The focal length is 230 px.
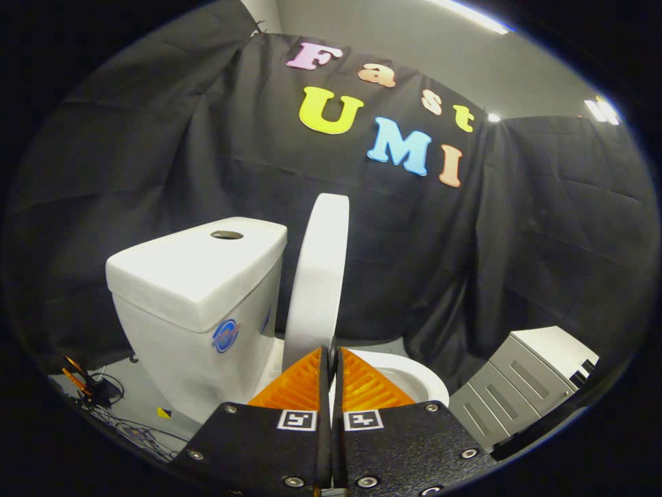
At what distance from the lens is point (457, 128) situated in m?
1.14

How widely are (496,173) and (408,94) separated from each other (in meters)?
0.81

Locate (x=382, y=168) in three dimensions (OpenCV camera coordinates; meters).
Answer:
(0.251, -0.458, 1.034)

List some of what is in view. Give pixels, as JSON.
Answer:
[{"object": "white tank", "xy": [192, 276]}, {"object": "grey drawer cabinet", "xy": [526, 379]}]

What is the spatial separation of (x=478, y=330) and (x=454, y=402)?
578mm

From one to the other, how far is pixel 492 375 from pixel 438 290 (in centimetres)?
82.8

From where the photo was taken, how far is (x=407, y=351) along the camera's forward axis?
1133mm

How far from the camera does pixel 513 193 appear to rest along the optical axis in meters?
0.99

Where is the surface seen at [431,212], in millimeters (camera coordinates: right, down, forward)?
(550, -229, 1145)

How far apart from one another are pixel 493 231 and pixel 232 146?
1432mm

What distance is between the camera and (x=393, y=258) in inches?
44.40

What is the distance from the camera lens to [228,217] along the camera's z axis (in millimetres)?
898

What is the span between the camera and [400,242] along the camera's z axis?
1122 millimetres

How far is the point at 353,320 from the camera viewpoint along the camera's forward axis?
3.743 feet

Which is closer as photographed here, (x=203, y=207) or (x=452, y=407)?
(x=452, y=407)

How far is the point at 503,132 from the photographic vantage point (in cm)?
110.2

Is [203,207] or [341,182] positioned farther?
[341,182]
